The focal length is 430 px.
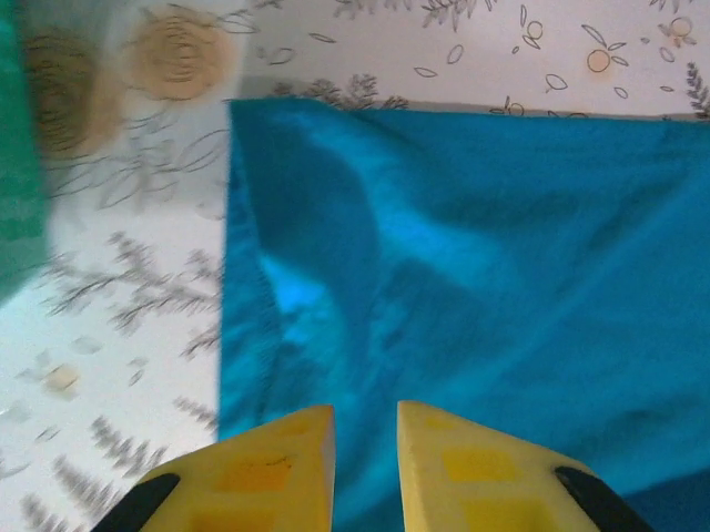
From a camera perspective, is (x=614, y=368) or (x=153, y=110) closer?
(x=153, y=110)

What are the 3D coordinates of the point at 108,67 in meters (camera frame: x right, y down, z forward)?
(-0.081, -0.065, 0.139)

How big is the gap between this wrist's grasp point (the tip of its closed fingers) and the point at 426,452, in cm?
2.7

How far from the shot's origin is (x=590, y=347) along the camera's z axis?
0.164m

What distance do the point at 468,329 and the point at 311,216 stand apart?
2.77 inches

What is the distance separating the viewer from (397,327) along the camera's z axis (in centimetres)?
15.7

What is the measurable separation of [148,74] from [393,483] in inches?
6.64

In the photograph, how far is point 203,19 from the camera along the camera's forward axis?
14.0 centimetres

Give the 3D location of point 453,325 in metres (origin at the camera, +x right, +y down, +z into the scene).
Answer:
(0.035, 0.021, 0.158)

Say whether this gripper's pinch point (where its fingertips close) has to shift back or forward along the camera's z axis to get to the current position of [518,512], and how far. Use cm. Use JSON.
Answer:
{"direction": "back", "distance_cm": 3.5}

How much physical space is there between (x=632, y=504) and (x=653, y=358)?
0.061m

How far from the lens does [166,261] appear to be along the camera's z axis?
5.82 inches

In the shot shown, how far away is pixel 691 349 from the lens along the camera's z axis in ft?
0.546

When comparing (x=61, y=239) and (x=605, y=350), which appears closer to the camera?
(x=61, y=239)

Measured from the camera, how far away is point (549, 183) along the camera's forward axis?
0.517ft

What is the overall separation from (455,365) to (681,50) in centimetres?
14.3

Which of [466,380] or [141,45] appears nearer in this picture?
[141,45]

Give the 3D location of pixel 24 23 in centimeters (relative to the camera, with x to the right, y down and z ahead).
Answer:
(-10.5, -7.6, 13.5)

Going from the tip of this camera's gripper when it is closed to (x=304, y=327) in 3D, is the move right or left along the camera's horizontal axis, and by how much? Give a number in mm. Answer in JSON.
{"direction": "left", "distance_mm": 21}

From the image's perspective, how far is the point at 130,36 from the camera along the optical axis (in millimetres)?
138

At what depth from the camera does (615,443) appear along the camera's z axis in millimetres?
168

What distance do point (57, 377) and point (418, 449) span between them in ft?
0.457

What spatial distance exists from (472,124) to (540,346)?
0.086 metres

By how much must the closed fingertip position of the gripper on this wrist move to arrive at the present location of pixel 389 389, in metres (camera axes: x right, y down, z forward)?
(0.010, 0.011, 0.066)

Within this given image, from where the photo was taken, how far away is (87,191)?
0.142 m
